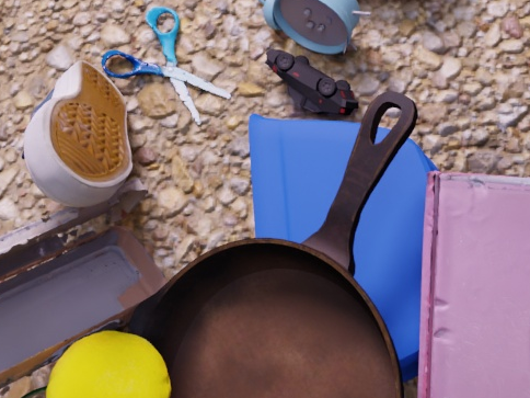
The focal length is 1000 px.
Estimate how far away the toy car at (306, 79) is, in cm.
87.1
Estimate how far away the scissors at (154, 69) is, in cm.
92.4
